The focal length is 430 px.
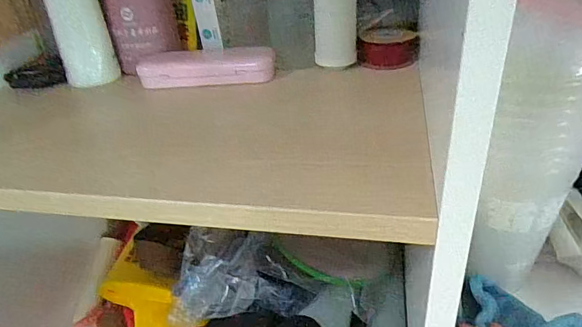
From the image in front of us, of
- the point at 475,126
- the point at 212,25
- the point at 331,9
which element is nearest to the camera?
the point at 475,126

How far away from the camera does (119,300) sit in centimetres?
56.2

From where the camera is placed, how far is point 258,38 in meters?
0.489

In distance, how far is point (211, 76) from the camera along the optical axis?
43.9cm

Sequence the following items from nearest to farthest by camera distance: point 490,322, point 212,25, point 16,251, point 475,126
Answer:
point 475,126, point 490,322, point 212,25, point 16,251

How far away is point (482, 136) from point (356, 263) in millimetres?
294

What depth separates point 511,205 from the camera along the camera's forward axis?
1.214ft

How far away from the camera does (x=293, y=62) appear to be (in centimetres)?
48.2

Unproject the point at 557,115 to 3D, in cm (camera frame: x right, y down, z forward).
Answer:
(20.4, -3.7, 33.2)

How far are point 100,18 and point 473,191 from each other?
1.376ft

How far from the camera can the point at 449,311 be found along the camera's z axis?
26.6 centimetres

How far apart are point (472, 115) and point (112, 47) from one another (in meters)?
0.413

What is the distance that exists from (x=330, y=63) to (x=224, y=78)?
11.8 centimetres

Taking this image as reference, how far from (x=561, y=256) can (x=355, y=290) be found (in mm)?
203

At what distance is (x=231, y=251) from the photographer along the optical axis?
535 millimetres

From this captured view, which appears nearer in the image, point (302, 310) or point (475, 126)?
point (475, 126)

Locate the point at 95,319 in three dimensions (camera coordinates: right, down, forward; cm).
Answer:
(-28.1, 22.4, 61.0)

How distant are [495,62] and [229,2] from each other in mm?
360

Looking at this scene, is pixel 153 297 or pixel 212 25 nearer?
pixel 212 25

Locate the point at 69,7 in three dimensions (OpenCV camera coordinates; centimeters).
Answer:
(-22.7, -15.9, 43.7)

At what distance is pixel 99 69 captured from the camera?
468 mm

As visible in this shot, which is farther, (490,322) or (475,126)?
(490,322)

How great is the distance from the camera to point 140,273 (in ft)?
1.881
